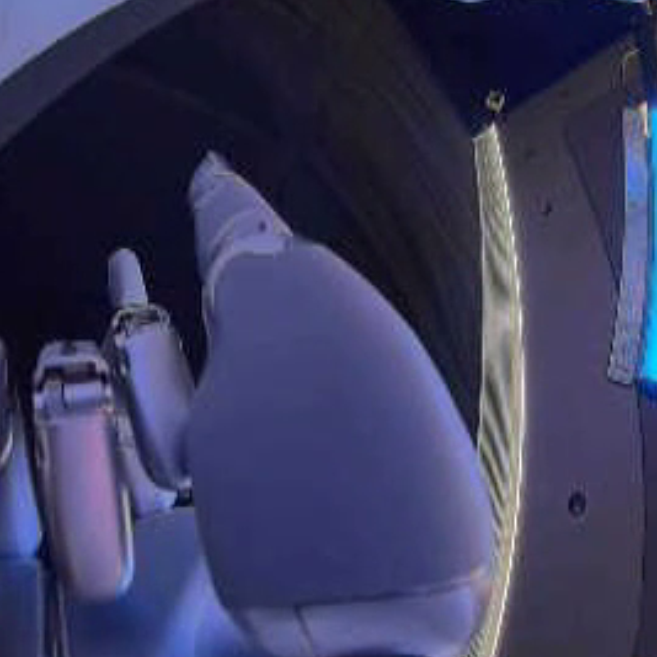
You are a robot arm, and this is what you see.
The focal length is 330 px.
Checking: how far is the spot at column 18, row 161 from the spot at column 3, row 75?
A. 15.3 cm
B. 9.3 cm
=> B. 9.3 cm
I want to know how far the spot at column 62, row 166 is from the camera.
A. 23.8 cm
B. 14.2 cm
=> A. 23.8 cm
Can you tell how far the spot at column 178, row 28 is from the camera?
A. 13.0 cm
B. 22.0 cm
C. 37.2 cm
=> C. 37.2 cm
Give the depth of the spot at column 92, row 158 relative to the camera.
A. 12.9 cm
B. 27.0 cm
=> B. 27.0 cm
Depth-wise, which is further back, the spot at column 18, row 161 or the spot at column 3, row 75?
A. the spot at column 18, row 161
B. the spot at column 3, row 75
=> A. the spot at column 18, row 161
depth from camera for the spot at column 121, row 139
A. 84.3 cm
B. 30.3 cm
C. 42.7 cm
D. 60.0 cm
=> B. 30.3 cm
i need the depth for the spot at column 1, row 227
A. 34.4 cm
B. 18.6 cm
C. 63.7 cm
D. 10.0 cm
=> B. 18.6 cm
